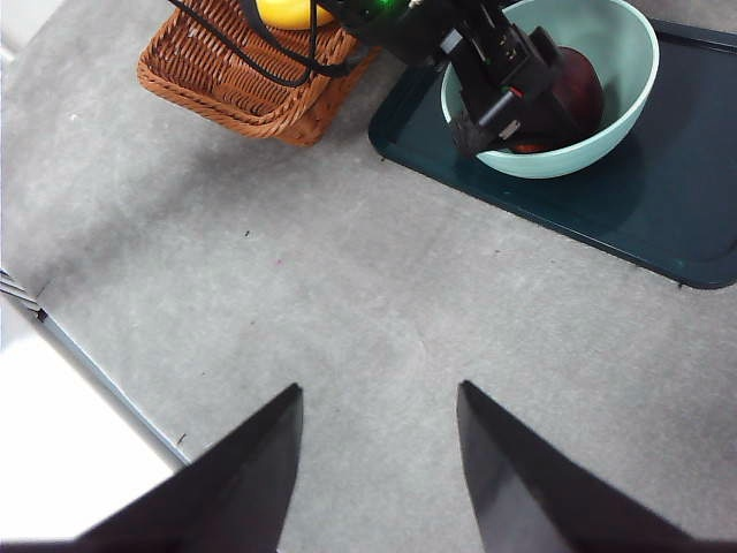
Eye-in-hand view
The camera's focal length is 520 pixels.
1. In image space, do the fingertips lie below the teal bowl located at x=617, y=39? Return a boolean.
true
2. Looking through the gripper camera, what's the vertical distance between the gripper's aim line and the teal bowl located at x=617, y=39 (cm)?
up: 9 centimetres
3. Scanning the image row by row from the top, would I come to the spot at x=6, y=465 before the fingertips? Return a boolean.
false
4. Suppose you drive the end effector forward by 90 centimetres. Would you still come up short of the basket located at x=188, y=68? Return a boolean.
false
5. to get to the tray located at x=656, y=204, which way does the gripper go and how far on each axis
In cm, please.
right: 16 centimetres, then up: 0 centimetres, then forward: 19 centimetres
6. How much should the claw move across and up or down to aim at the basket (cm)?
left: 17 centimetres, then up: 8 centimetres
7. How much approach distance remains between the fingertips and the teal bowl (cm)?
23 centimetres
